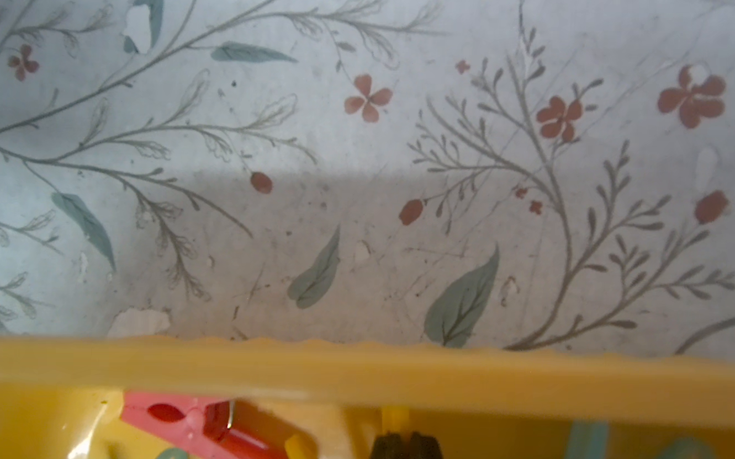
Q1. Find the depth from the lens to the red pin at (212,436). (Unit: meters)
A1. Approximately 0.108 meters.

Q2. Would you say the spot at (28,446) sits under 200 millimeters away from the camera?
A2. Yes

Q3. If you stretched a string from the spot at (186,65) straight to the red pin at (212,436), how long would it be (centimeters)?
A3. Somewhere around 11.2 centimeters.

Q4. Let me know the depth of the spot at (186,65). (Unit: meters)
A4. I'd estimate 0.136 meters.

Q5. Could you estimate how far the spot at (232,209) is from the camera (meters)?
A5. Approximately 0.127 meters.

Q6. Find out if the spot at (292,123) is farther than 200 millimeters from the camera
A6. No

